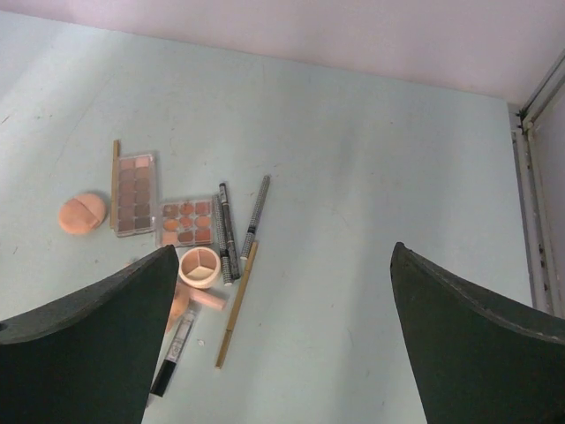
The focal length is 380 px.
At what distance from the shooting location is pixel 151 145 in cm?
57.0

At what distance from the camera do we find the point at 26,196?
1.688 ft

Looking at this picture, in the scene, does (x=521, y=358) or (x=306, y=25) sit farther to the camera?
(x=306, y=25)

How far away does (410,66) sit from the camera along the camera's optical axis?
2.142 ft

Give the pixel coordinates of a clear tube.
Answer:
(174,349)

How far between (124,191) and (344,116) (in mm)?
351

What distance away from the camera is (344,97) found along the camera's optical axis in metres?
0.636

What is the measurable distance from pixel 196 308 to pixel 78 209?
0.207 meters

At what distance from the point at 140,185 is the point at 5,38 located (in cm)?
46.8

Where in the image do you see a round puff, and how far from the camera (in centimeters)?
[82,213], 48.7 centimeters

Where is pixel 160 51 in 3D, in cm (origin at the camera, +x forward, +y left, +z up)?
(69.4, 22.3, 29.3)

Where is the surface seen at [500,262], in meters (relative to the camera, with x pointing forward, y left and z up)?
(0.474, -0.276, -0.064)

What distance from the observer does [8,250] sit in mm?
470

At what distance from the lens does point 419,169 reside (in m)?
0.556

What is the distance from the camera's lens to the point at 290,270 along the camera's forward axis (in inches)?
18.26

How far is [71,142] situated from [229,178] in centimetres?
25.1

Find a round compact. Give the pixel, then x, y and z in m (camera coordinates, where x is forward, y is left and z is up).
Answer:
(199, 265), at (0.451, 0.098, -0.063)

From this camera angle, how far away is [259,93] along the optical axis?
637 mm

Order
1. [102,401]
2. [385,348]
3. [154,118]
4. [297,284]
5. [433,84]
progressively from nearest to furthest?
[102,401] < [385,348] < [297,284] < [154,118] < [433,84]

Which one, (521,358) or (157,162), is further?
(157,162)
